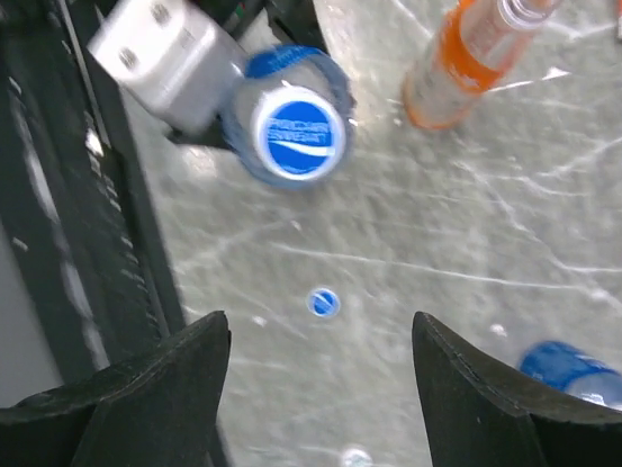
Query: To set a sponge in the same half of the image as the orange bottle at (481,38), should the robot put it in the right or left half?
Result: Right.
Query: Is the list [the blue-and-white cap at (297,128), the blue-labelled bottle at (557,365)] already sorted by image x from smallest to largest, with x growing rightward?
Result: Yes.
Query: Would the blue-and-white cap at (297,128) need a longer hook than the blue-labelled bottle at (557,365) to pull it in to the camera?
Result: No.
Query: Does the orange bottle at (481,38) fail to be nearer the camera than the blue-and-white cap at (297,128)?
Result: Yes.
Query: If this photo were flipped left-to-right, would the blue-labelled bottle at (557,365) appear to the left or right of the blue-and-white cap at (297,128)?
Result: Left.
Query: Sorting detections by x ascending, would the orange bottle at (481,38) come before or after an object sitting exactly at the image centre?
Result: After.
